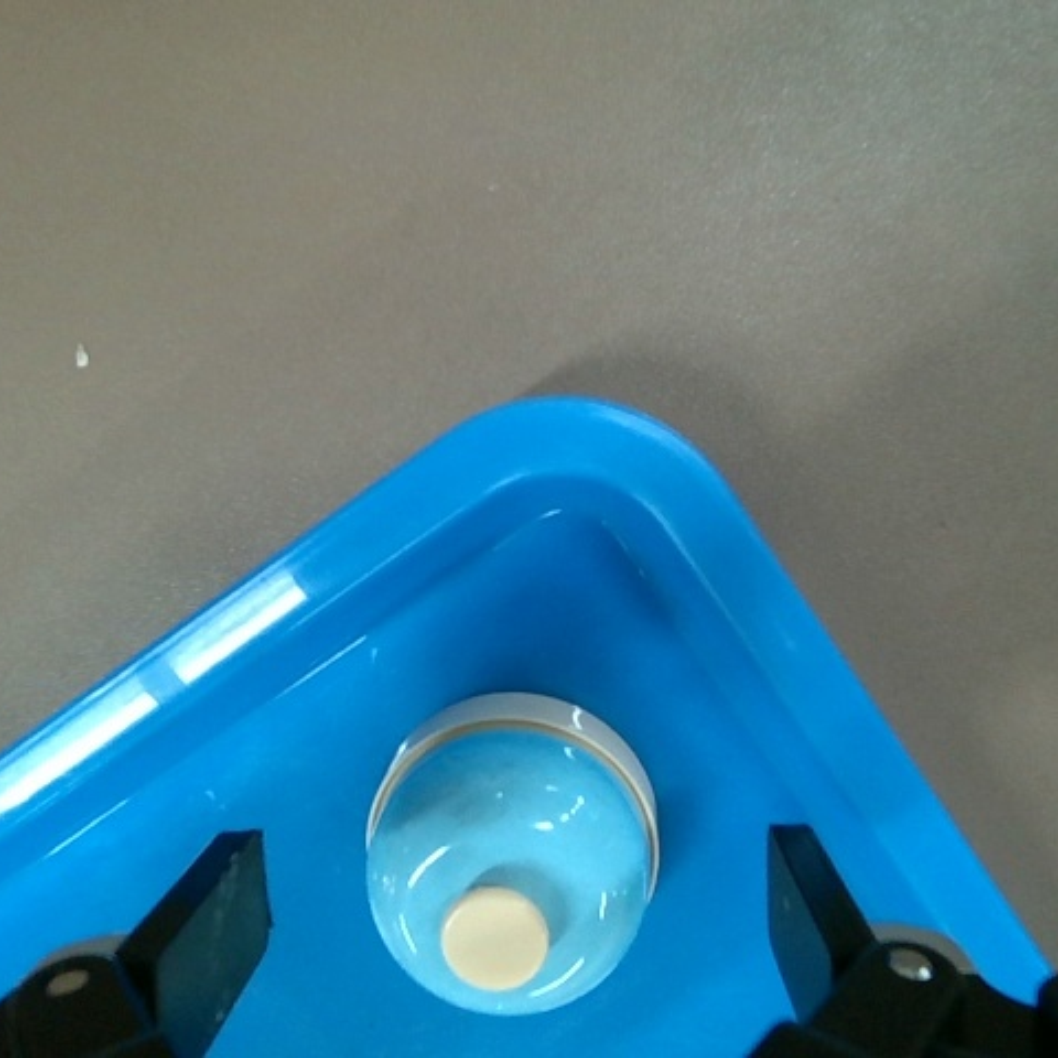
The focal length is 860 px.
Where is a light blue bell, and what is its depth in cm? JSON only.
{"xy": [510, 849], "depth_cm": 15.9}
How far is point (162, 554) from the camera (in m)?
0.19
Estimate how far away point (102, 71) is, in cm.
17.6
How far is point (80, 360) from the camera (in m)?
0.19
